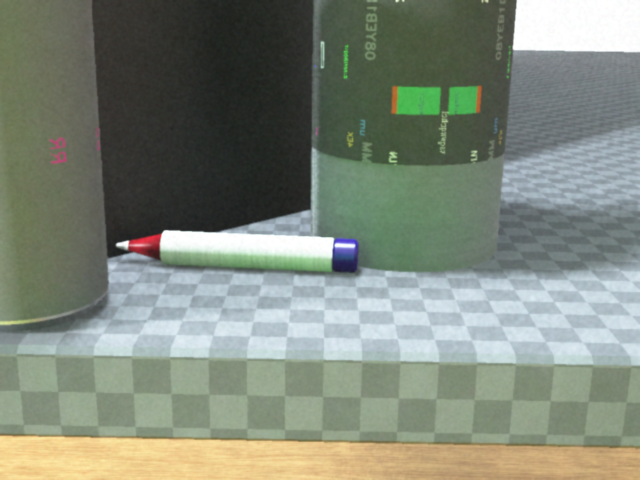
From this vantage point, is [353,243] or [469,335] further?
[353,243]

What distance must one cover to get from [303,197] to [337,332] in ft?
0.458

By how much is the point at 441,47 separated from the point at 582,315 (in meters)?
0.101

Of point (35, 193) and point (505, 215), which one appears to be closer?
point (35, 193)

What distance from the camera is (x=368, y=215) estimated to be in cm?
30.5

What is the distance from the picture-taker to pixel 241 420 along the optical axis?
246mm

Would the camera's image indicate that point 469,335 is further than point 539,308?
No

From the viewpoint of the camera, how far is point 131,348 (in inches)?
9.52

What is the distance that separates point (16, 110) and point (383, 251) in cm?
13.8

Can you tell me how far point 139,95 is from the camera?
0.311m

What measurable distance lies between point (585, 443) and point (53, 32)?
193mm

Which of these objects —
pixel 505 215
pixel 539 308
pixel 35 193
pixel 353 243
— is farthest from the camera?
pixel 505 215

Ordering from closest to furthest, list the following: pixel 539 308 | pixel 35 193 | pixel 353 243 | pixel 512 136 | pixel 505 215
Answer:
pixel 35 193
pixel 539 308
pixel 353 243
pixel 505 215
pixel 512 136

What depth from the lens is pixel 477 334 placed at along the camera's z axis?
0.835ft

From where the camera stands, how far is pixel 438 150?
29.5cm

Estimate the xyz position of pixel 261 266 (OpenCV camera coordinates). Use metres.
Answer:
(-0.021, 0.010, 0.305)

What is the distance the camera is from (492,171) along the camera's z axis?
31.1cm

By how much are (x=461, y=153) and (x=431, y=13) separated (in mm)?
50

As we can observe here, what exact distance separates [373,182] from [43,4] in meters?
0.128

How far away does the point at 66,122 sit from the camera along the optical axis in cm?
24.0

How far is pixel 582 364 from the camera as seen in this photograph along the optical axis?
24.0 cm

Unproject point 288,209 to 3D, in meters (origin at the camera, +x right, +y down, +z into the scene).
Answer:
(-0.014, -0.014, 0.380)

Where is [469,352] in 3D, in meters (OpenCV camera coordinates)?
(0.043, 0.033, 0.242)
